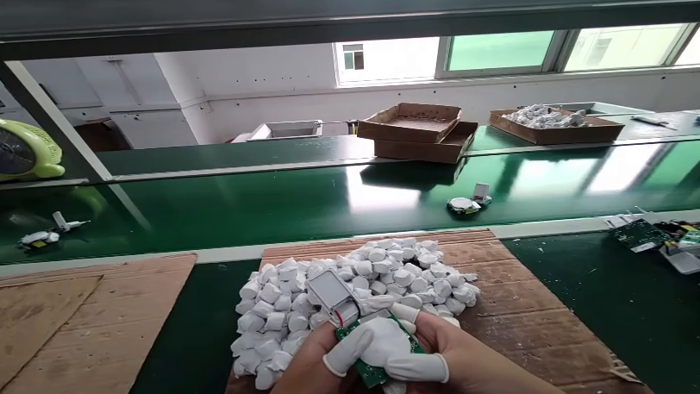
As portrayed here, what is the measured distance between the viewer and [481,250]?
425mm

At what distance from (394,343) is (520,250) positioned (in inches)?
12.73

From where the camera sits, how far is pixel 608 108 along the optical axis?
1470 mm

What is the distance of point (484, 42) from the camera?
1.965 meters

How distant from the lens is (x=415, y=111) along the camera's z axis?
3.557 feet

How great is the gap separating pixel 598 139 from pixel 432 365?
1079mm

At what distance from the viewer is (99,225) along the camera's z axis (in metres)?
0.996

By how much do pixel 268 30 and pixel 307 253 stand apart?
1.707 feet

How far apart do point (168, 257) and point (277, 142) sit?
2.514 feet

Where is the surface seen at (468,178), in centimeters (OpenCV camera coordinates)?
(122.5, -25.0, 280.9)

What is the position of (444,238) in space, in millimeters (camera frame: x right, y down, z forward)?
(155, 91, 447)

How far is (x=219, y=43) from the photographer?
49.5cm

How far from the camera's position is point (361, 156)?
993 millimetres

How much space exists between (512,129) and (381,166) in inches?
22.53

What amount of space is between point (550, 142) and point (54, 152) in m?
1.566

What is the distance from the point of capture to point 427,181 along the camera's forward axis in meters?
0.828

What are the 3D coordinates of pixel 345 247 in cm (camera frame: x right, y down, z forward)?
(-0.8, 11.0, 45.0)

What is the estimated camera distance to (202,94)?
190.4cm
